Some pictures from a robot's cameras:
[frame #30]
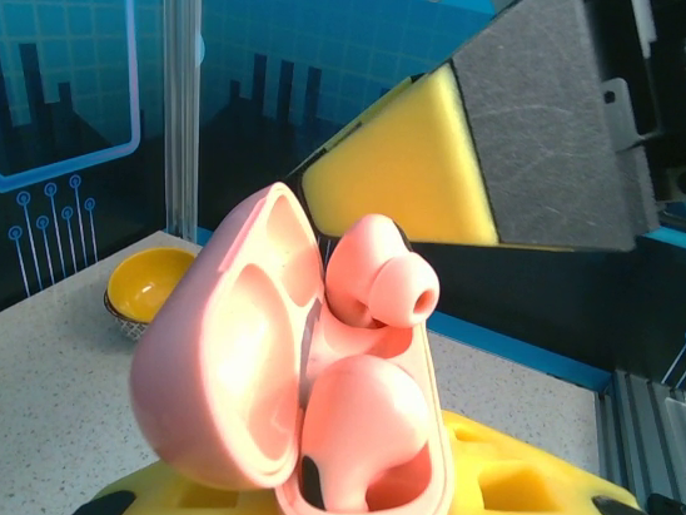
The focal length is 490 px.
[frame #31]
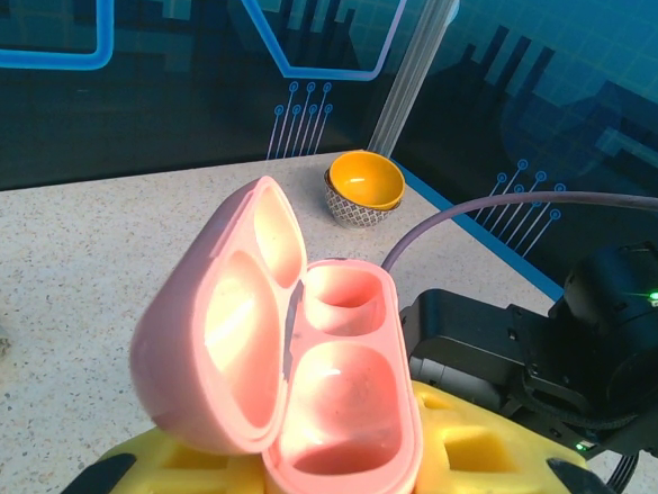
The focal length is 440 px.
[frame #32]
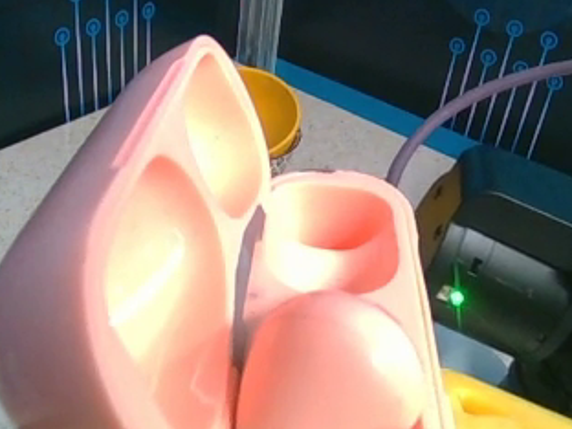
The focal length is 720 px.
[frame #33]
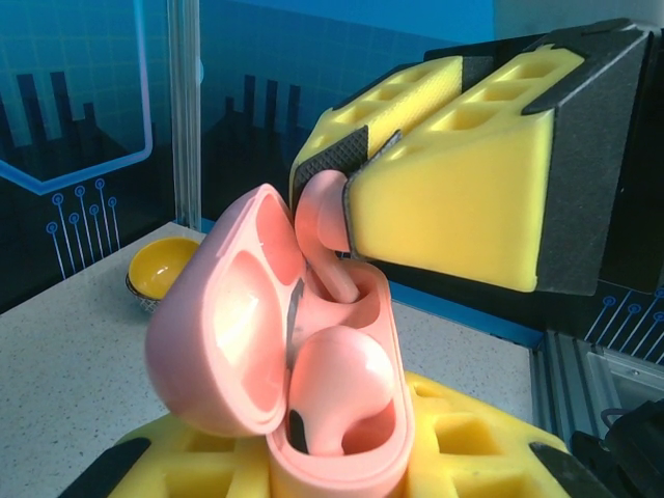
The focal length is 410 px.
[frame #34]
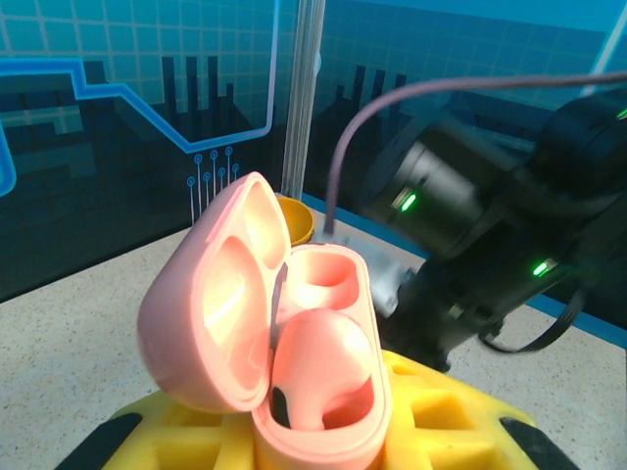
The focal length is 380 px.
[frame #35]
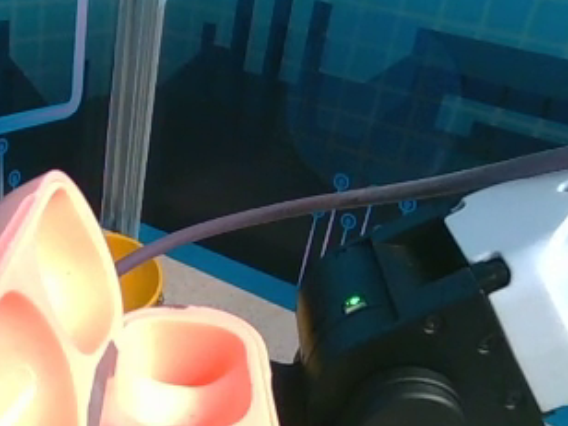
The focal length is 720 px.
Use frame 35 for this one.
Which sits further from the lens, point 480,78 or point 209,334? Point 480,78
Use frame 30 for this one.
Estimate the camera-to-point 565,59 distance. 0.094 meters
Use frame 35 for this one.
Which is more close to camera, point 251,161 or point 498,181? Point 498,181
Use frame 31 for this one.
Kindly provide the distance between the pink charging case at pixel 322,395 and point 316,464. 0.010 meters
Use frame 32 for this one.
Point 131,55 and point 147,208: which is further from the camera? Point 131,55
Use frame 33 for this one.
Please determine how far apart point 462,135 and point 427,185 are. 0.011 meters
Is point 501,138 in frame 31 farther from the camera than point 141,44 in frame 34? Yes
